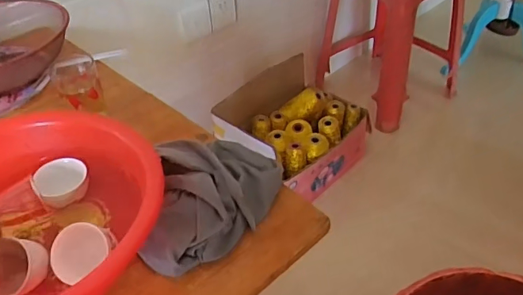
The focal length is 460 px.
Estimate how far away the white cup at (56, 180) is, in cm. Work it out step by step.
Endpoints: (30, 182), (88, 182)
Real size ≈ 6.1 cm
Apparent size = 88 − 30 = 58 px
Distance = focal length × real size ÷ apparent size = 460 × 6.1 ÷ 58 = 48.4 cm
